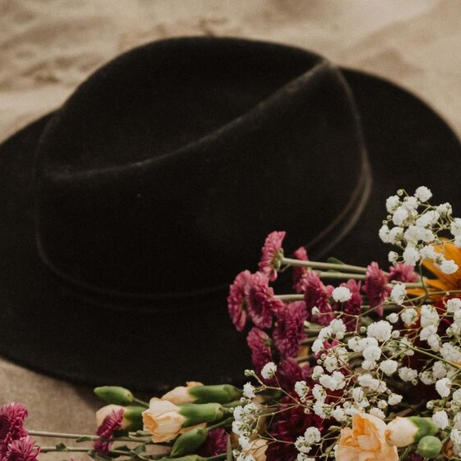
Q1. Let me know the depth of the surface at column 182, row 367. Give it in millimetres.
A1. About 936 mm from the camera.

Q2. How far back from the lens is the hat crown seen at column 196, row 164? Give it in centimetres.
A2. 89.5 cm.

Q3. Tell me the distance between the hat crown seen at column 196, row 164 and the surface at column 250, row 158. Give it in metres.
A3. Best guess: 0.035 m.

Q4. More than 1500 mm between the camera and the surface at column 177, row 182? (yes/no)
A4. no

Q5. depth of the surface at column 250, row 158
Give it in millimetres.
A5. Looks like 912 mm.

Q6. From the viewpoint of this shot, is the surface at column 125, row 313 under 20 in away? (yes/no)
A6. no

